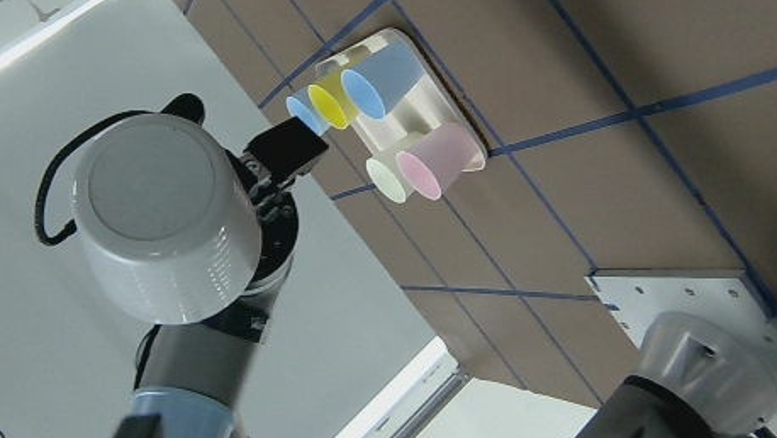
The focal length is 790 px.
Is the pink cup located at (438, 157) too wide for the fingers, given they open to 10 cm? Return a boolean. false
Does the blue cup located at (375, 84) span more than 4 cm in width? Return a boolean. true
Should the blue cup located at (375, 84) go down or up in the frame in order to reach the pink cup located at (438, 157)? down
